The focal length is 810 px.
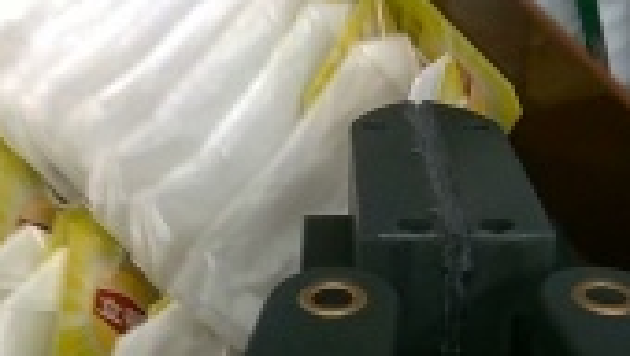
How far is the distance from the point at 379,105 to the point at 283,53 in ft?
0.057

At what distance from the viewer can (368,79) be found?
12.7 cm

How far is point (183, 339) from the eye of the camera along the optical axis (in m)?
0.118

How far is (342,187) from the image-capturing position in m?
0.121

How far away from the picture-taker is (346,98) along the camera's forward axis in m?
0.126

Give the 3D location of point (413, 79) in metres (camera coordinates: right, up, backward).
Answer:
(0.016, 0.016, -0.131)

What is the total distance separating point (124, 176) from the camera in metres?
0.117

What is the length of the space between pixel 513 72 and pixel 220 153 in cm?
4.7

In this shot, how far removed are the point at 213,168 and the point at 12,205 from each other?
32mm

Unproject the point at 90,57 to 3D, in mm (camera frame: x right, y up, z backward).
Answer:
(-33, 18, -121)

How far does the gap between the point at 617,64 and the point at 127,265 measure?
8.3cm

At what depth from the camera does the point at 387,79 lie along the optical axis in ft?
0.422

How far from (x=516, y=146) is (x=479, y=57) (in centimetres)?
1.8

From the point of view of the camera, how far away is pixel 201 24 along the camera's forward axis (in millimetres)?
124

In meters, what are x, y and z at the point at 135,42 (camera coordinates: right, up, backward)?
(-0.027, 0.020, -0.122)

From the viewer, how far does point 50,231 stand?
0.125m

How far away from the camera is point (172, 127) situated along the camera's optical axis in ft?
0.389

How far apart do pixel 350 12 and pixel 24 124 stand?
0.053 metres
